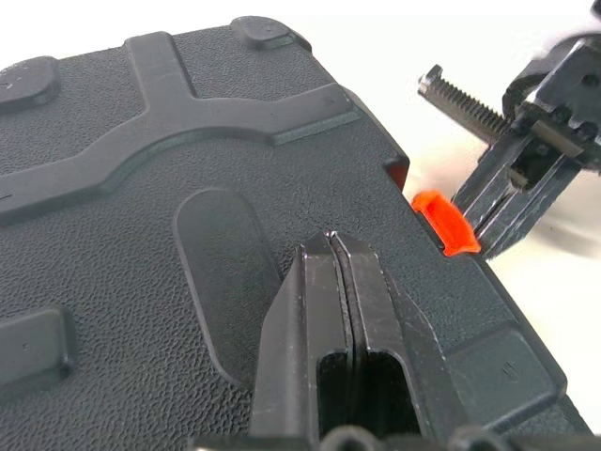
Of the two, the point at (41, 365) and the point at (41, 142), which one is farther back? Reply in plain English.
Of the point at (41, 365) and the point at (41, 142), the more distant from the viewpoint is the point at (41, 142).
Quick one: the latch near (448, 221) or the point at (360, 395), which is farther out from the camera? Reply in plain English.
Seen from the camera, of the point at (360, 395) and the latch near (448, 221) the further one is the latch near (448, 221).
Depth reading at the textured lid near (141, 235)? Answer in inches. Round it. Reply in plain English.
The textured lid near (141, 235) lies at roughly 4 inches from the camera.
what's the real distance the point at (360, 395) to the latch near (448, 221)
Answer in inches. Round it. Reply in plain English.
From the point at (360, 395) to the latch near (448, 221) it is 3 inches.
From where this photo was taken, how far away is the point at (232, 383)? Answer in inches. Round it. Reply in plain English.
Judging by eye, the point at (232, 383) is 3 inches from the camera.
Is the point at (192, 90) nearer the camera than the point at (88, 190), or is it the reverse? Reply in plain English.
Of the point at (192, 90) and the point at (88, 190), the lower depth value goes to the point at (88, 190).
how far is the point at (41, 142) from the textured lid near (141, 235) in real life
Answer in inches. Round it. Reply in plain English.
The vector from the textured lid near (141, 235) to the point at (41, 142) has a length of 2 inches.
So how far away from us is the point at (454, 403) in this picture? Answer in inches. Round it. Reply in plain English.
The point at (454, 403) sits 2 inches from the camera.
